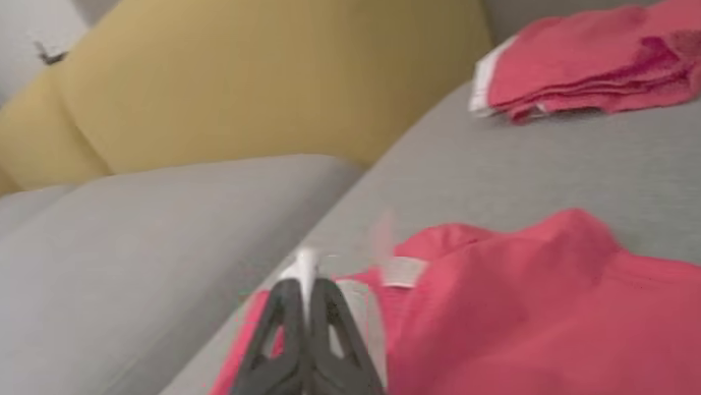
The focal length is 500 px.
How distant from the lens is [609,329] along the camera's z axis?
0.622 feet

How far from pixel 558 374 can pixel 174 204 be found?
64.6 centimetres

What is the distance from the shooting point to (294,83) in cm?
75.8

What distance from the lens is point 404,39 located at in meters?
0.70

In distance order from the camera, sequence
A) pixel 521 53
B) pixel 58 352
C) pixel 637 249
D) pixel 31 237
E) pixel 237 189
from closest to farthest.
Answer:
pixel 637 249
pixel 521 53
pixel 58 352
pixel 237 189
pixel 31 237

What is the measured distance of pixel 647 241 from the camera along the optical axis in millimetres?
248

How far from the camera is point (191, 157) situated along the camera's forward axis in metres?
1.08

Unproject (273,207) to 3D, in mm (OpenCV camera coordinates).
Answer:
(-95, 12, 605)

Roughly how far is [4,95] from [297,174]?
2.72 metres

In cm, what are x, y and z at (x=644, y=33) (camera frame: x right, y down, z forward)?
(19.4, -10.8, 35.7)

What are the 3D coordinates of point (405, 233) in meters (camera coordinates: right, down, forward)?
(0.037, 0.025, 0.347)

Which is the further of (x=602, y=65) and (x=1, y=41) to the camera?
(x=1, y=41)

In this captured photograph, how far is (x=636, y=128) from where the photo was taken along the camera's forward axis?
13.39 inches

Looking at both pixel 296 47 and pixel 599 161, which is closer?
pixel 599 161

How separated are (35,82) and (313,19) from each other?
1.30 meters

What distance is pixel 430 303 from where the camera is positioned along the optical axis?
0.21m

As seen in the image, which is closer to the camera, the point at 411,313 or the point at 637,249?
the point at 411,313

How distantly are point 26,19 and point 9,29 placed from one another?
8.88 inches

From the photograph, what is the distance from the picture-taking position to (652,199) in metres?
0.28

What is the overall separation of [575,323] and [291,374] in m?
0.16

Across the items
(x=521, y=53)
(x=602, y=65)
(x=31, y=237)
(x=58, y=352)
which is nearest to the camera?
(x=602, y=65)

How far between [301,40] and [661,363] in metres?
0.62

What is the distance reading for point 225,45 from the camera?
31.71 inches
